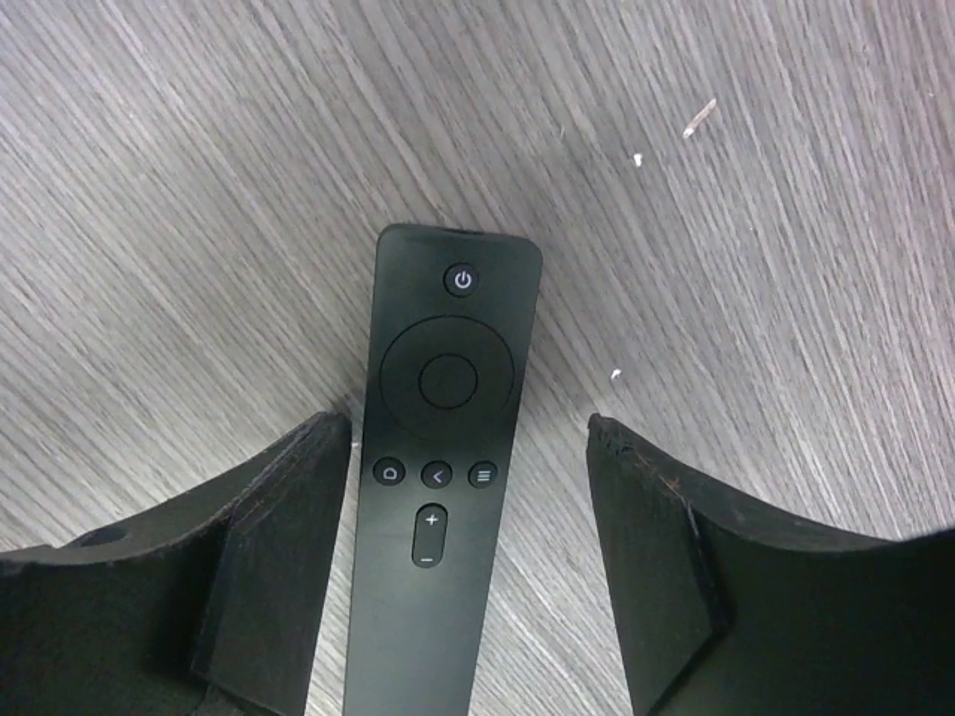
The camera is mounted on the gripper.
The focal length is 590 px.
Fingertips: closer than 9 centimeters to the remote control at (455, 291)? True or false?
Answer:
True.
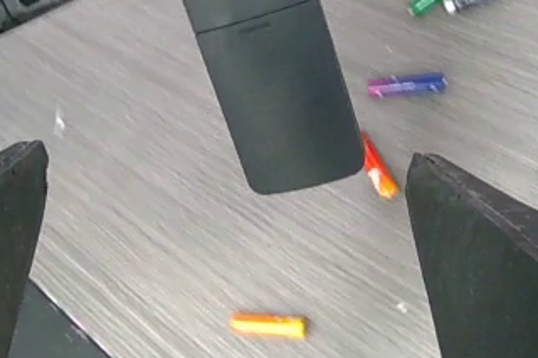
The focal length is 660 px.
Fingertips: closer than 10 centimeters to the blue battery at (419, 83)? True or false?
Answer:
False.
